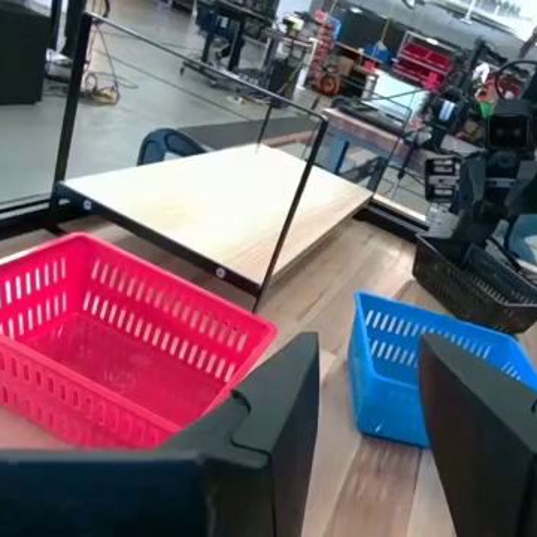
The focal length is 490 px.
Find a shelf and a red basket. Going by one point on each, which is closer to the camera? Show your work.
Shelf: pixel (212, 211), depth: about 46.3 cm
Red basket: pixel (93, 328), depth: about 33.1 cm
Depths: 33.1 < 46.3
Closer to the camera: red basket
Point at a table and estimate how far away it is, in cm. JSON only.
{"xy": [243, 191], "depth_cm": 54.1}
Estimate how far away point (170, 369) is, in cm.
32.4
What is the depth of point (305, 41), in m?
3.114
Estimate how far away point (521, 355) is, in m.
0.409
